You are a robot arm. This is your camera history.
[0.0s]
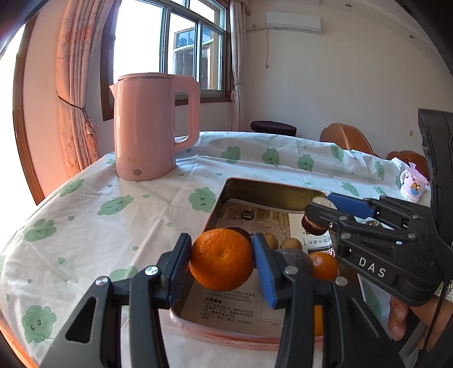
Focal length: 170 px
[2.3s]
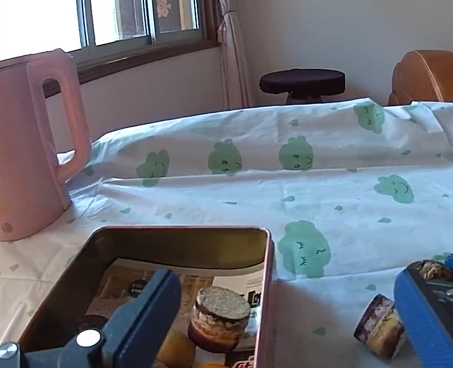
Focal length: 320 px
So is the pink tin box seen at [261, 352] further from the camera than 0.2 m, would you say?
no
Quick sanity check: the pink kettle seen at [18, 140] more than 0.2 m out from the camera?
yes
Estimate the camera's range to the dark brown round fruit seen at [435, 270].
0.172 m
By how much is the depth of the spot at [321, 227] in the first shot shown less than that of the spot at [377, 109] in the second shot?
0.253 m
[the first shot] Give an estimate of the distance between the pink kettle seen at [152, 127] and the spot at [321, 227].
0.313 m
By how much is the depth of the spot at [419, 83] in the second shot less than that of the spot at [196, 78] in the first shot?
0.239 m
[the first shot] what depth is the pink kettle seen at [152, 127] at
0.292 m
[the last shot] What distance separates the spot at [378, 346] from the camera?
0.147 m
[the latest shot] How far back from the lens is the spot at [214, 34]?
2.171 m
